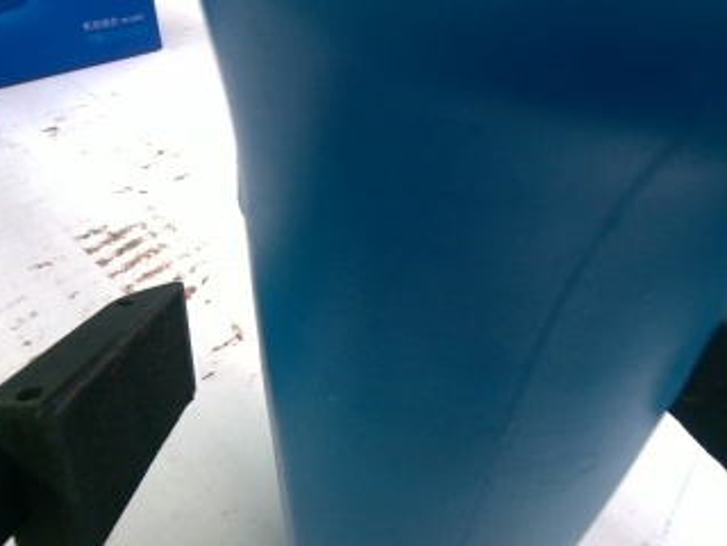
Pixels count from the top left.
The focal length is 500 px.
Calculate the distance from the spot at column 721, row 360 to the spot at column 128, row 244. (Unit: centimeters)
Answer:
23.4 cm.
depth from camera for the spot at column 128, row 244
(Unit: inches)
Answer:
9.3 in.
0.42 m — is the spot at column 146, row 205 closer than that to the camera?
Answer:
Yes.
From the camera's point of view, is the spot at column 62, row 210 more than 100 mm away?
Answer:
Yes.
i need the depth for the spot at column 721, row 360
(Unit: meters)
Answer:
0.076 m.
